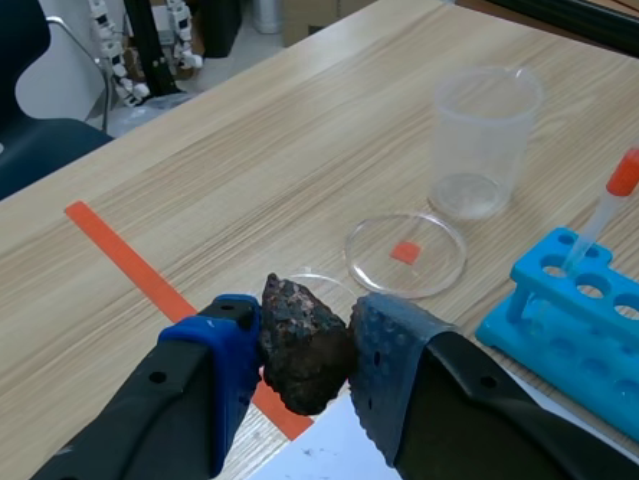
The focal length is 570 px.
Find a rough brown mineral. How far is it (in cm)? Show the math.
Location: (305, 340)
Opposite edges: (261, 344), (353, 344)
Apparent size = 353 − 261 = 92 px
Actual size ≈ 2.3 cm
Depth = focal length × actual size ÷ apparent size = 570 × 2.3 ÷ 92 = 14.2 cm
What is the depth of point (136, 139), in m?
0.591
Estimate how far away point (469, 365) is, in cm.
10.4
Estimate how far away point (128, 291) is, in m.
0.454
